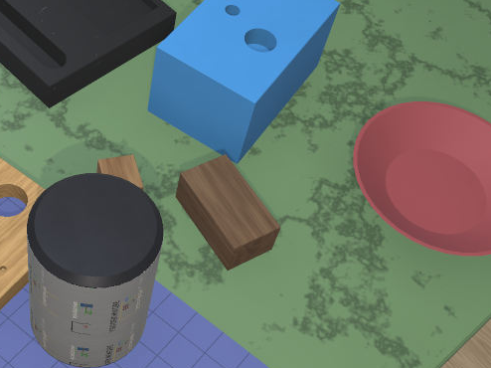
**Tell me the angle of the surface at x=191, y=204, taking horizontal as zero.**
Approx. 90°.

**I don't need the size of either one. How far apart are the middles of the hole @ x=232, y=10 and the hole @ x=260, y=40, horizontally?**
Approx. 3.4 cm.

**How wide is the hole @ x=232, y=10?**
Approx. 1.1 cm.

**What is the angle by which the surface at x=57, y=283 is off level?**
Approx. 90°.

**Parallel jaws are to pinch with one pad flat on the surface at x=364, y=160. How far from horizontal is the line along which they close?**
Approx. 51°.

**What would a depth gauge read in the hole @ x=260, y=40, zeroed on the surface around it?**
Approx. 1.6 cm.

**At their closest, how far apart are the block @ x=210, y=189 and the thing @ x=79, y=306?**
Approx. 6.3 cm.

